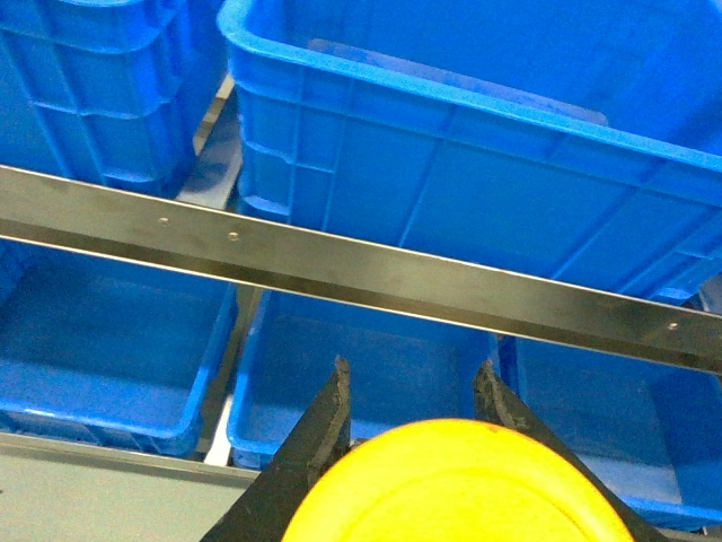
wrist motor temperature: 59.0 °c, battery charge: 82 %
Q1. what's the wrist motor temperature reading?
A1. 59.0 °c

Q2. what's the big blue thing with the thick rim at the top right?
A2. it's a plastic bin.

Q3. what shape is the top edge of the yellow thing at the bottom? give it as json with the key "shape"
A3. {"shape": "rounded"}

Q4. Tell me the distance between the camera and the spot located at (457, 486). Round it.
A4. 6 centimeters

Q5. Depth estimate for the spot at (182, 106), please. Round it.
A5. 35 centimeters

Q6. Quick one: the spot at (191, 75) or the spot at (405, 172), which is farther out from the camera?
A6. The spot at (191, 75)

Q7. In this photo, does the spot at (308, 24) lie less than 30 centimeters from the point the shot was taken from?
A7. No

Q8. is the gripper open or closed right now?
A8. it's open, with its two fingers apart.

